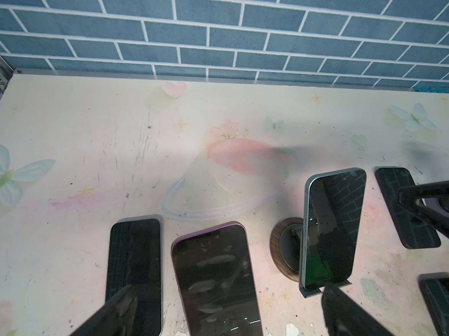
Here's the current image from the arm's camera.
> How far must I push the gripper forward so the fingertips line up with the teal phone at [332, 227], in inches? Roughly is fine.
It's 4 in.
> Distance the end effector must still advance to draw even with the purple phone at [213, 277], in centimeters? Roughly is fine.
Still 6 cm.
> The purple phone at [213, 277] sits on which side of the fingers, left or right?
Looks like left.
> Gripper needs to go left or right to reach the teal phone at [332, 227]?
Right!
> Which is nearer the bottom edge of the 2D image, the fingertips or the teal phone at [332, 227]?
The fingertips are nearer the bottom of the 2D image than the teal phone at [332, 227].
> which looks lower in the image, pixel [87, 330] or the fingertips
In the image, pixel [87, 330] appears lower than the fingertips.
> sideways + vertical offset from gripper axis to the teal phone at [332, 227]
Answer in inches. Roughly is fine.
Go 5 in right and 2 in down.
